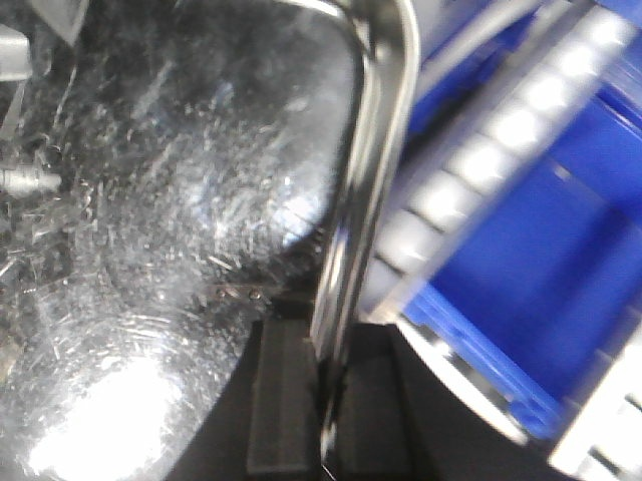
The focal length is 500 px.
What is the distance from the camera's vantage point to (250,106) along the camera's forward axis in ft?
0.536

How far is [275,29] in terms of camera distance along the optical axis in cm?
16.2

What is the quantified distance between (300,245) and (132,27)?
9.1 centimetres

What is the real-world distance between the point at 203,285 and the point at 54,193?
2.37 inches

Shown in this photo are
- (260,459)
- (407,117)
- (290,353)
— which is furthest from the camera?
(407,117)

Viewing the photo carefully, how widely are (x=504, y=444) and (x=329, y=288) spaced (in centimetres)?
6.0

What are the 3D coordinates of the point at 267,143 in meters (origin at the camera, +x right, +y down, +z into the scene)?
(-0.017, -0.026, 0.163)

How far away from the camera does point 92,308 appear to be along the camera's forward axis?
171 mm

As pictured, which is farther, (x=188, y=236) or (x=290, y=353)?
(x=188, y=236)

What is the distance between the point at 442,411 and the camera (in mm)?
78

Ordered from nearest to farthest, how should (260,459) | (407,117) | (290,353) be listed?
(260,459), (290,353), (407,117)

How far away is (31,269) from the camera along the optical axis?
0.174 metres

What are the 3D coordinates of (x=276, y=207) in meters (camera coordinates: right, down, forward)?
(-0.014, -0.005, 0.165)

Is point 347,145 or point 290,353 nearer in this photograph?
point 290,353

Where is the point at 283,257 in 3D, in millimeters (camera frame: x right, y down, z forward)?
(-12, 11, 167)

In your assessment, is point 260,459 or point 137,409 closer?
point 260,459

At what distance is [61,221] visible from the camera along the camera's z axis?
171 mm

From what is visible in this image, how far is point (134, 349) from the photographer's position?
0.555 feet

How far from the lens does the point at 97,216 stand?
17.0cm

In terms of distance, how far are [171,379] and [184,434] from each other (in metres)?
0.020

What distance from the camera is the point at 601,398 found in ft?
1.039

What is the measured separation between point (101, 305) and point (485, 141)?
10.75 inches

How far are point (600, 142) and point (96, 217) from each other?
0.427m
